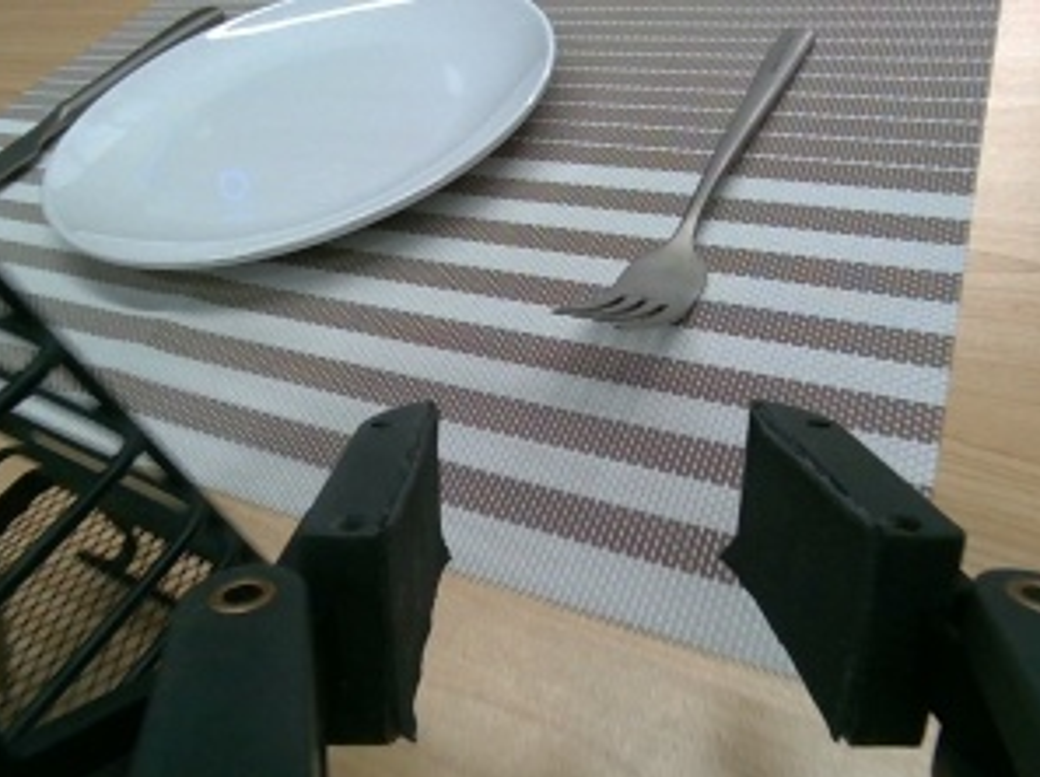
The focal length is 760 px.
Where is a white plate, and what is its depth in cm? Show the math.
Pixel: (302, 117)
Endpoints: (47, 206), (552, 38)
Apparent size = √((552 − 47)² + (206 − 38)²) = 532 px
True size ≈ 19.3 cm
Distance from the camera = focal length × true size ÷ apparent size = 760 × 19.3 ÷ 532 = 27.6 cm
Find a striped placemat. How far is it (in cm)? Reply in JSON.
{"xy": [257, 355], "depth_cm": 22.3}
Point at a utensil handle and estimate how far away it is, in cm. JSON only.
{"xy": [779, 68], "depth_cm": 26.4}
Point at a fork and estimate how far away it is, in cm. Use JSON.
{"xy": [649, 299], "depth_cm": 20.0}
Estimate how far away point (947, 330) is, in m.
0.181
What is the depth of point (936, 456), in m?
0.160
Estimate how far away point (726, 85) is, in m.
0.268
